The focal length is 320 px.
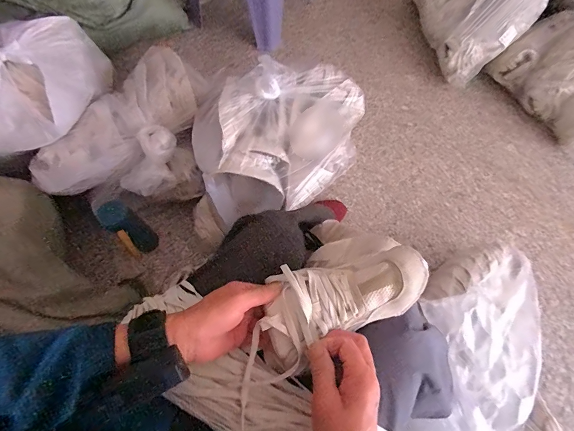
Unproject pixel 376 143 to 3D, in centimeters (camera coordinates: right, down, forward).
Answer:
(28.1, -22.6, 101.3)

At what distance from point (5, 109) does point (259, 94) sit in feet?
1.738

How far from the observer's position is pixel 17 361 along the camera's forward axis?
0.275 metres

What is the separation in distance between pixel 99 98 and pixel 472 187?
3.430ft

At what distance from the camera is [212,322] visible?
338 millimetres

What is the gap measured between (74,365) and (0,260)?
528 millimetres

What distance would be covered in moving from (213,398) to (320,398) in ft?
0.407

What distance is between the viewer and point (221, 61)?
1.126 m

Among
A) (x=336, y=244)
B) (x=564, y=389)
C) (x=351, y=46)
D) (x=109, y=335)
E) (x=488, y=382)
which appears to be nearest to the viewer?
(x=109, y=335)

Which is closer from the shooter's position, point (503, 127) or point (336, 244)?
point (336, 244)

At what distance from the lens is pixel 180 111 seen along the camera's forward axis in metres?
0.769

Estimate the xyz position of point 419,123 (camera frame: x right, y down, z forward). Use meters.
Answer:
(0.429, -0.300, 1.046)

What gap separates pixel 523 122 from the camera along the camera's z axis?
3.509 ft

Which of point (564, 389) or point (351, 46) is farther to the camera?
point (351, 46)

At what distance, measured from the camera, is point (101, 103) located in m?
0.760

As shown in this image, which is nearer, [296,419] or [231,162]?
[296,419]

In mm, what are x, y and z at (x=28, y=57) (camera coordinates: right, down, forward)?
(-542, -330, 674)

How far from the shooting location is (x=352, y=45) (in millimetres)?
1143

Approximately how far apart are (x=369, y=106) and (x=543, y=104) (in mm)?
531

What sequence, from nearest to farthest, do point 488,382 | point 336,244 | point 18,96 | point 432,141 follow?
point 336,244 → point 488,382 → point 18,96 → point 432,141

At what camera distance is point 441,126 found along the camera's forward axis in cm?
104.5

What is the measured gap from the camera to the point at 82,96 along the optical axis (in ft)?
2.451

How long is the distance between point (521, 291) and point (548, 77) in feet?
2.293
